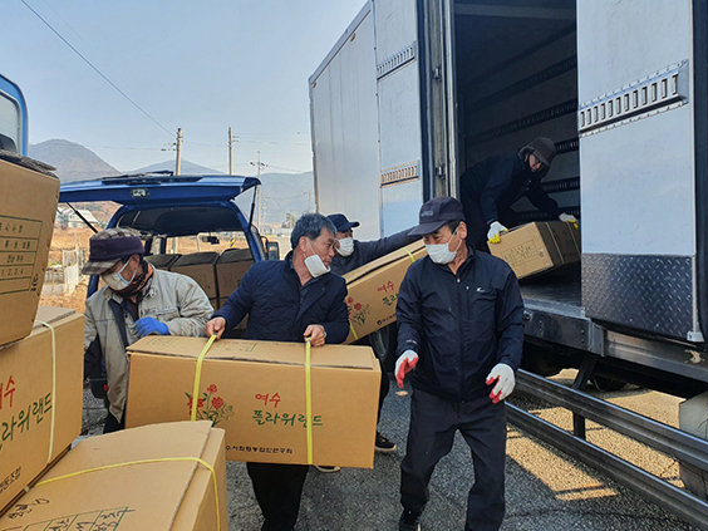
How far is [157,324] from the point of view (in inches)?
87.1

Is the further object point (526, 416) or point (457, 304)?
point (526, 416)

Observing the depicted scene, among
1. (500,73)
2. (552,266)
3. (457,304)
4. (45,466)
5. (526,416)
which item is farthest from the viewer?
(500,73)

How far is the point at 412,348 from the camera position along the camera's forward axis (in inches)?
86.5

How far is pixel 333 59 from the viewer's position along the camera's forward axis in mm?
5869

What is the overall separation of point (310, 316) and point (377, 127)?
2.44m

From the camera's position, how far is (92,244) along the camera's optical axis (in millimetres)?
2249

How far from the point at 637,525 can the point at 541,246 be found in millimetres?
1650

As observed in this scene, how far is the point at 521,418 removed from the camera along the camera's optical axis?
2.78 m

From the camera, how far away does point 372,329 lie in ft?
11.9

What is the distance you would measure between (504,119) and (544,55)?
2.89 ft

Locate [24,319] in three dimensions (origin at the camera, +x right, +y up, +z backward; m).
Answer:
(-0.80, -0.13, -1.17)

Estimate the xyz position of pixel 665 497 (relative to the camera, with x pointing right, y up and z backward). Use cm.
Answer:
(126, -94, -194)

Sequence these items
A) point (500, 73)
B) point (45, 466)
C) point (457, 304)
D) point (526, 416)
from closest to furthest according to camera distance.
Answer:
point (45, 466), point (457, 304), point (526, 416), point (500, 73)

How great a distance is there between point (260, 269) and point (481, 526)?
5.27 feet

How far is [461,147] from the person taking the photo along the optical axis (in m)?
6.60

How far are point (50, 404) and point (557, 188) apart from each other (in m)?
5.37

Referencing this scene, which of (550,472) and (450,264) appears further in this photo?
(550,472)

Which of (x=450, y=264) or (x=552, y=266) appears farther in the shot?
(x=552, y=266)

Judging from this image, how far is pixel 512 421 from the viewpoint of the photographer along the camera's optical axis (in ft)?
9.35

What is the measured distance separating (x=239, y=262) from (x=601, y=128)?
3.41 metres

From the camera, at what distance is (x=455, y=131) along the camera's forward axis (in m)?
3.50

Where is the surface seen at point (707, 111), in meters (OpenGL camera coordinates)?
(1.29, 0.56, -1.75)
